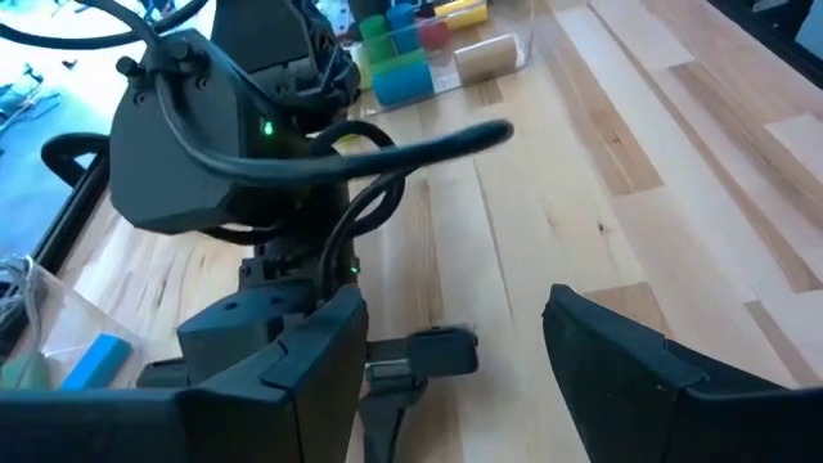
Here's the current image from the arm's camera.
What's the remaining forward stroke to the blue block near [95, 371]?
Around 16.8 cm
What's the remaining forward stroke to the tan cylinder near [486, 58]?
Around 37.2 cm
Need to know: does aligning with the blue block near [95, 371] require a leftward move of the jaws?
Yep
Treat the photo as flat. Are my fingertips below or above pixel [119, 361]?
Above
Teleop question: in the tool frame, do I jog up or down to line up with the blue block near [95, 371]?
Down
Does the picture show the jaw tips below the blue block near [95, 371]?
Nope
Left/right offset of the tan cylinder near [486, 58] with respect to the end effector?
Right 6.2 cm
